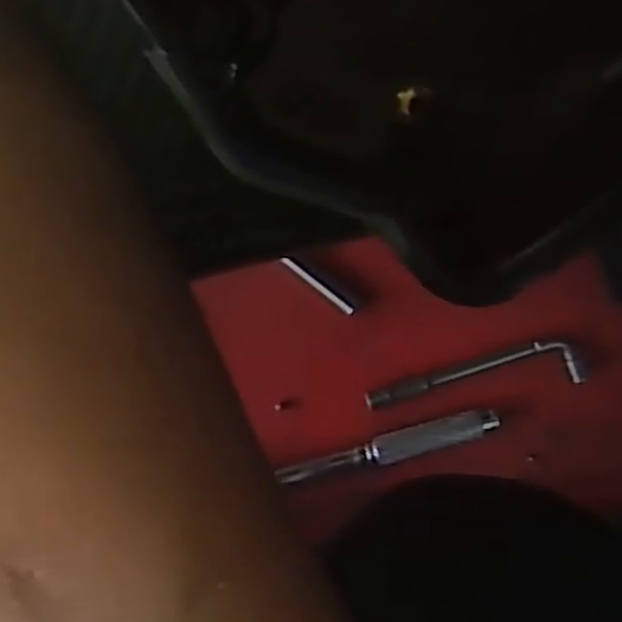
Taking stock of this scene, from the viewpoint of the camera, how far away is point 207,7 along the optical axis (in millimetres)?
175

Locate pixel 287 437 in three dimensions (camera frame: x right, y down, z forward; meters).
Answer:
(-0.012, 0.067, 0.449)

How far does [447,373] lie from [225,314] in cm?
12.2

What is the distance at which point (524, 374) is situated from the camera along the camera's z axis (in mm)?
443

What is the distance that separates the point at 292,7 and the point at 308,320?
28.4 cm

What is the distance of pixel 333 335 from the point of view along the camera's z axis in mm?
448

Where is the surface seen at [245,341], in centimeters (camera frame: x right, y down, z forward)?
(-3.5, 1.7, 45.5)

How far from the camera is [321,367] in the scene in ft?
1.473

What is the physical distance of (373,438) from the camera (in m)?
0.445

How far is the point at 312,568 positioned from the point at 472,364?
0.311 meters

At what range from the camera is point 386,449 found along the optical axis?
1.454ft

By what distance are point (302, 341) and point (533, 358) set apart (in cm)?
12.3

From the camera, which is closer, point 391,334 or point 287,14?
point 287,14

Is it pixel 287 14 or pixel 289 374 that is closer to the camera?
pixel 287 14

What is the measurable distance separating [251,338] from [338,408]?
59mm

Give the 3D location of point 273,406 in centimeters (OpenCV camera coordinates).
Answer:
(-2.0, 5.1, 45.3)

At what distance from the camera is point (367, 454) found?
0.444 meters

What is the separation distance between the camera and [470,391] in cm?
44.6

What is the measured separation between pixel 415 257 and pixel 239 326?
0.101 metres

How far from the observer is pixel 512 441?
1.463ft
